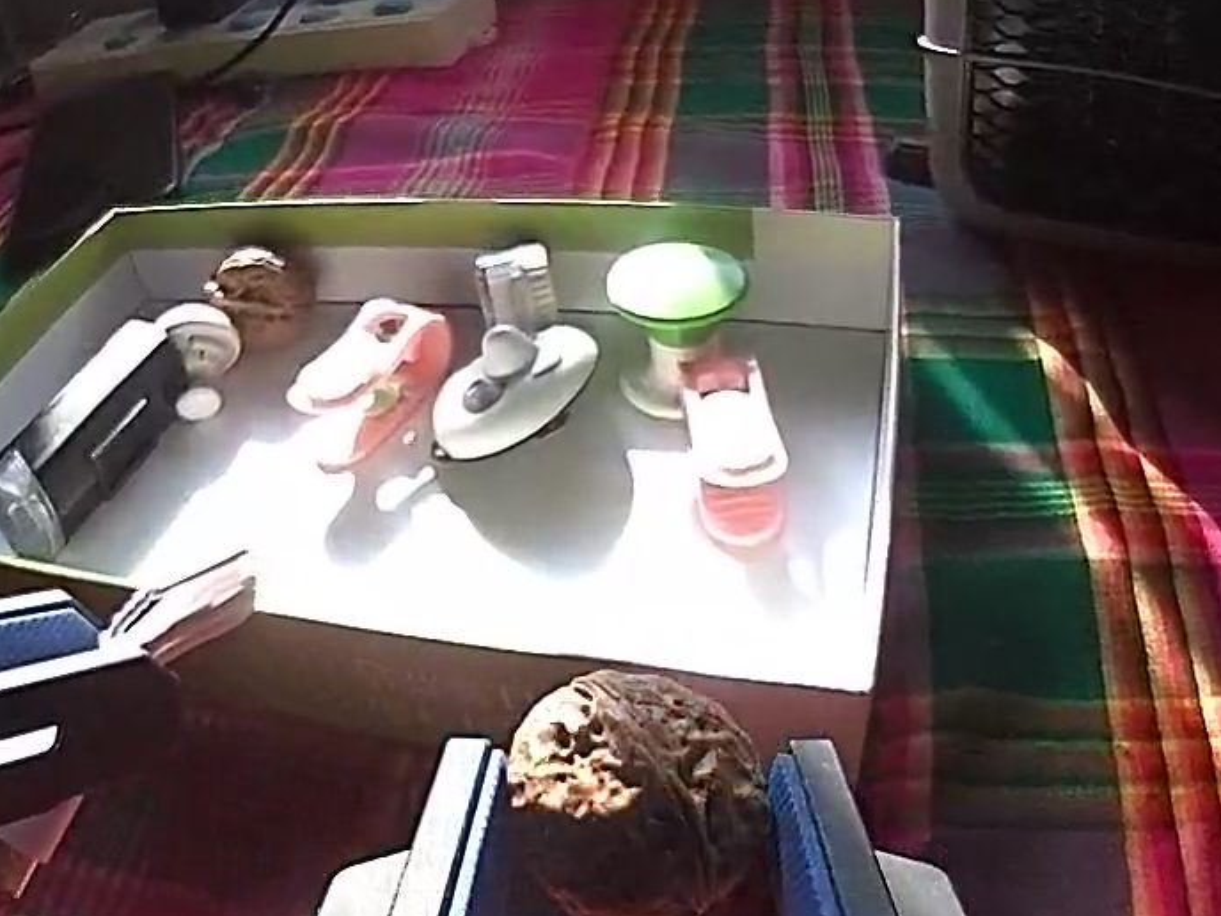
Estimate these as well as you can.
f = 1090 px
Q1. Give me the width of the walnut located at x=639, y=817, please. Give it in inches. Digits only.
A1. 1.1

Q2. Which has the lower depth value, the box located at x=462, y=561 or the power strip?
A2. box

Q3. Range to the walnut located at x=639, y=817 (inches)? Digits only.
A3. 4.3

